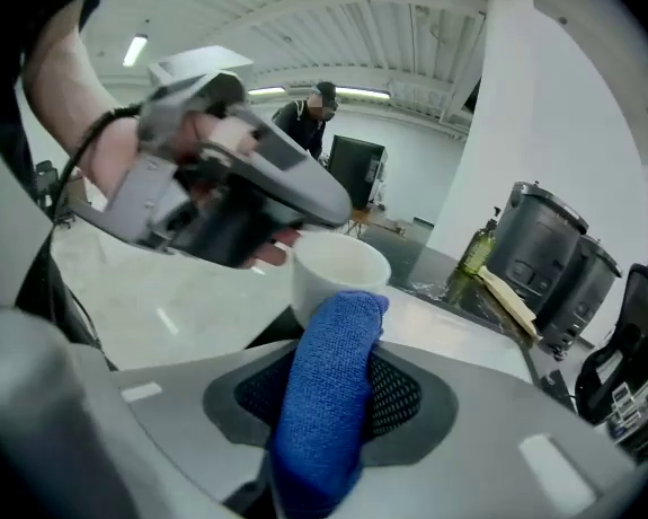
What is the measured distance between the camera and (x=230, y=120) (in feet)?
0.252

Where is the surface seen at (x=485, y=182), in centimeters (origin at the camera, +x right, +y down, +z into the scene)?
(76.3, -36.9, 56.7)

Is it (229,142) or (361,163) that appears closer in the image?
(229,142)

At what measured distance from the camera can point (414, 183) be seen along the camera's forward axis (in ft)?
11.930

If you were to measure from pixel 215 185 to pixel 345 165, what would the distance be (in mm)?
1246

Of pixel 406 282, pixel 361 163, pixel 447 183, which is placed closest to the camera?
pixel 406 282

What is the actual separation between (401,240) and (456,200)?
0.614 metres

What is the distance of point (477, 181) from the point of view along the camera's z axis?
1.982ft

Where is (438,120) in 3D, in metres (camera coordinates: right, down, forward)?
(2.464, -3.050, 2.583)

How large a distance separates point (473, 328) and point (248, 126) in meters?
0.374

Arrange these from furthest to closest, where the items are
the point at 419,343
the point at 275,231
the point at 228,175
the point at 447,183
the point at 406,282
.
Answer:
the point at 447,183, the point at 406,282, the point at 419,343, the point at 275,231, the point at 228,175

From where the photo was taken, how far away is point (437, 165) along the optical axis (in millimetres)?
3243

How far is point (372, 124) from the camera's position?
3352 millimetres

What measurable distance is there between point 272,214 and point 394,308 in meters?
0.205

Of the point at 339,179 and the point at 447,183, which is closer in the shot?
the point at 339,179

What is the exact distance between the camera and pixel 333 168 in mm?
1188

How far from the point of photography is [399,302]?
0.785 ft

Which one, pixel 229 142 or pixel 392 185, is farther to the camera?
pixel 392 185

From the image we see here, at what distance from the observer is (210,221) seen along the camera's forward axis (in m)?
0.106

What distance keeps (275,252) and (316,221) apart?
4.4 centimetres

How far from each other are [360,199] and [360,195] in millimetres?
26

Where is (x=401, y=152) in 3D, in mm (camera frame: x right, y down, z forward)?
(1839, -2564, 3422)

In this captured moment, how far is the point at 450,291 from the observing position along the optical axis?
27.4 centimetres
